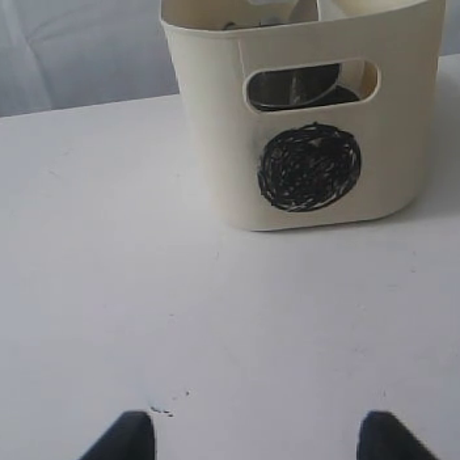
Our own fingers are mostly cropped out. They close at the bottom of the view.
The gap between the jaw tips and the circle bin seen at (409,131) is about 0.33 m.
